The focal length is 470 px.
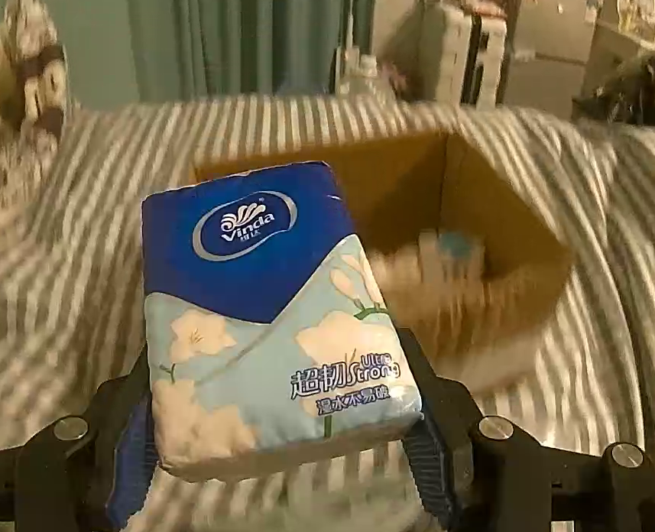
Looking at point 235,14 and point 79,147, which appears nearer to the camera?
point 79,147

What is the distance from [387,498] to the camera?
0.799ft

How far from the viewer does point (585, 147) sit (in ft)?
1.774

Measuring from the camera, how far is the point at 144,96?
1577mm

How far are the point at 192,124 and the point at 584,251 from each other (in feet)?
1.593

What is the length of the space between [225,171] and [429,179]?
0.174 metres

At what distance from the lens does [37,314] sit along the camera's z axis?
305 millimetres

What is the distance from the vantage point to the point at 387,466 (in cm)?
27.4

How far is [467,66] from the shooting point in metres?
1.683

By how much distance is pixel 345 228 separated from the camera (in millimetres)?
110

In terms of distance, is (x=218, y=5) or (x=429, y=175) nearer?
(x=429, y=175)

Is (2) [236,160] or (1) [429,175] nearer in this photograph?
(2) [236,160]

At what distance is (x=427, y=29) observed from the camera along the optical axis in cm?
181.5

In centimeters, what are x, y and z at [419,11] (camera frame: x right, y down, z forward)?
(45.6, -116.2, 193.0)

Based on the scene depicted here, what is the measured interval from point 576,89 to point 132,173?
197.3 centimetres

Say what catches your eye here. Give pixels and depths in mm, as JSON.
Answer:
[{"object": "tissue pack", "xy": [273, 316], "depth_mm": 96}]

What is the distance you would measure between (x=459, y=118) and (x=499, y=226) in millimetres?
332

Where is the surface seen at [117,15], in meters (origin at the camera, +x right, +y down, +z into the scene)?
(-0.649, -0.777, 1.214)
